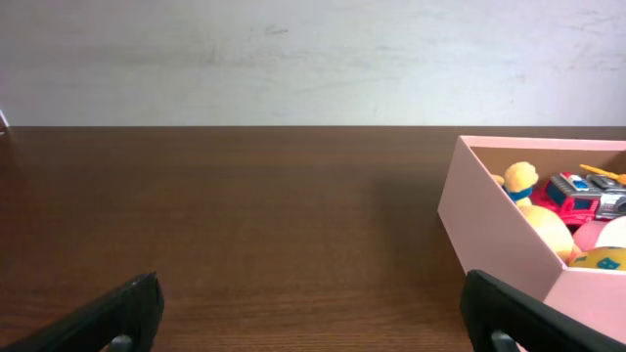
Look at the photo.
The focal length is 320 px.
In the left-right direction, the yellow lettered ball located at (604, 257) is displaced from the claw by 9 in right.
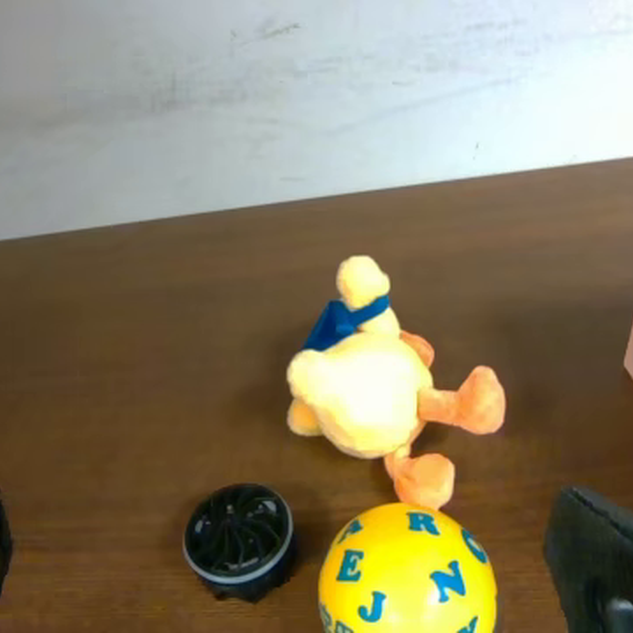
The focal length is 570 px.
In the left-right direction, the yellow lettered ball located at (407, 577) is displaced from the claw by 2 in right.
